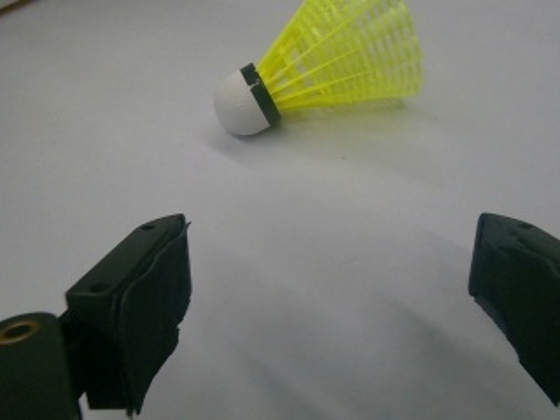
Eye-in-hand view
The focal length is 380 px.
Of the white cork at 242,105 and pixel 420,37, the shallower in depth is the white cork at 242,105.
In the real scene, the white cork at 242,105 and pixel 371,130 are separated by 6 cm, point to point.
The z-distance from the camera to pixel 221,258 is 14 cm.
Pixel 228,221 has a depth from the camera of 14 cm.
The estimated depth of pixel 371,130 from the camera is 17 cm.
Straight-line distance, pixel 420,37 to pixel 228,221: 15 cm.
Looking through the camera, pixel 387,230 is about 13 cm away.
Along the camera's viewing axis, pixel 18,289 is 14 cm out.
